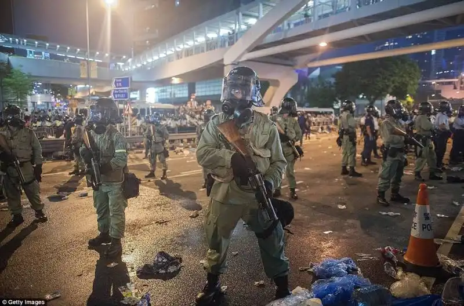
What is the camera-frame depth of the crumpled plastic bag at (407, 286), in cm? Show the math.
Edge pixels: (389, 290), (426, 284)
True size across the view ≈ 34.2 cm
Size in pixels = √((426 - 389)² + (290 - 284)²) = 37 px
Focal length ≈ 320 px
Distance from the camera = focal length × true size / size in pixels = 320 × 34.2 / 37 = 295.8 cm
